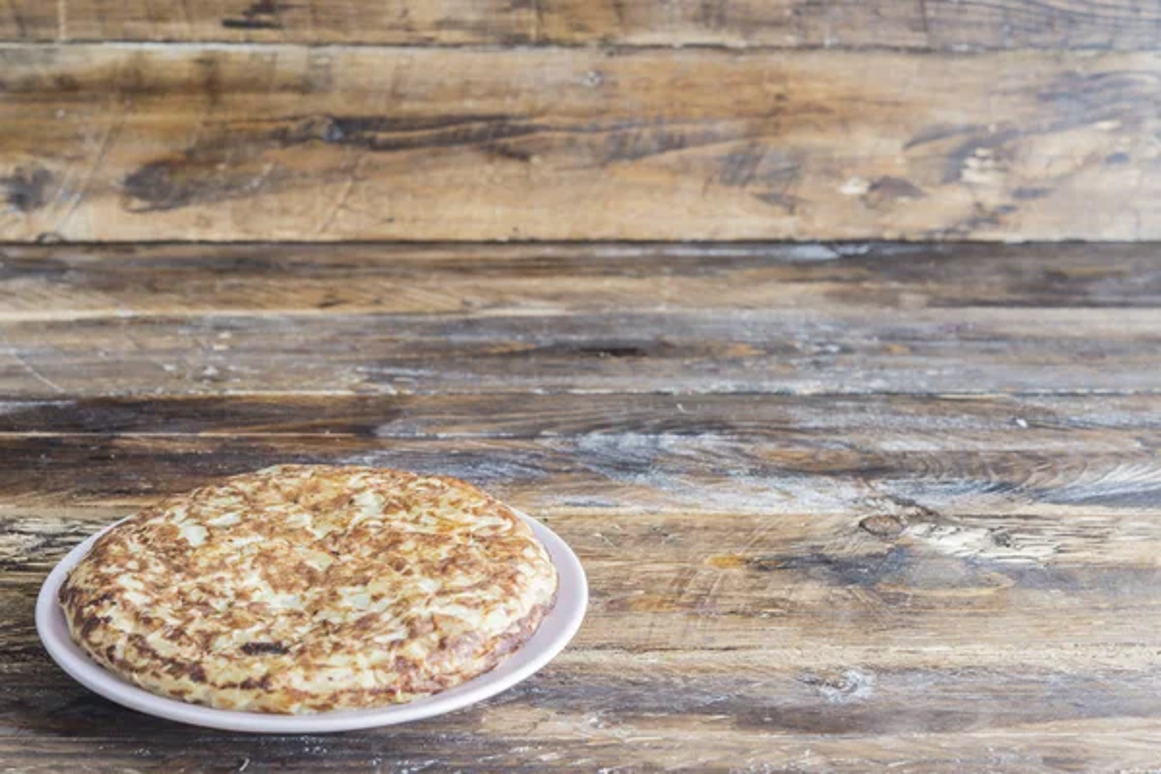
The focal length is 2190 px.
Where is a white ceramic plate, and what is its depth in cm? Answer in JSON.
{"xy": [343, 718], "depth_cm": 100.0}
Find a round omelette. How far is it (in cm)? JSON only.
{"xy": [312, 589], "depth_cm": 107.4}
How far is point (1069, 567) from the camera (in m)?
1.276
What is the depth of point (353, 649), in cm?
101.9
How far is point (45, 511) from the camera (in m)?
1.337
